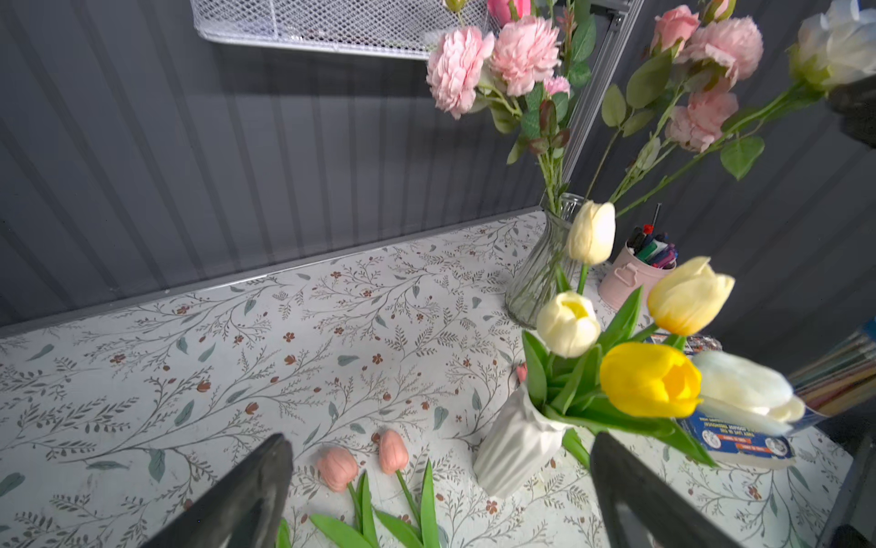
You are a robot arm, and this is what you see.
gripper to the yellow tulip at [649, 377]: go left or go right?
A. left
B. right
B.
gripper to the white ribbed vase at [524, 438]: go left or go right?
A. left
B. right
B.
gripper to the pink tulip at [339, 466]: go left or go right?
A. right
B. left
B.
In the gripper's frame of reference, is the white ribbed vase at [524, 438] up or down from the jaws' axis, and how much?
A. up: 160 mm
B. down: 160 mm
B.
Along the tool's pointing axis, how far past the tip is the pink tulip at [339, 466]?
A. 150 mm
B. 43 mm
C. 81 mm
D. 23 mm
A.
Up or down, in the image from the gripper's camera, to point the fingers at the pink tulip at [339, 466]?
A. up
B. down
B.
